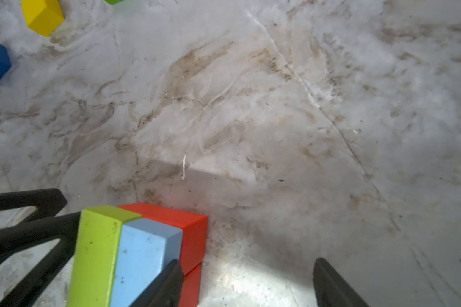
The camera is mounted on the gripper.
Suppose the light blue brick at 150,239 stays put and the yellow cube at 42,11 is blown away from it. Would the yellow cube at 42,11 drift to the right in the photo?
=> no
Scanning the camera image from right to left, does the light blue brick at 150,239 show up earlier than the gripper?
=> no
Suppose the wrist-camera picture is spun 180 degrees. Of the light blue brick at 150,239 or the yellow cube at 42,11, which ends up closer to the image's top?
=> the light blue brick
In a camera coordinate system whose z axis points into the scene, would the yellow cube at 42,11 sit at a lower z than the green block at 102,220?
=> no
With fake shallow focus locked on the nearest part of the scene, which of the yellow cube at 42,11 or the light blue brick at 150,239 would look softer?
=> the yellow cube
Which of the light blue brick at 150,239 or the yellow cube at 42,11 leaves more empty space between itself and the top of the image?
=> the light blue brick
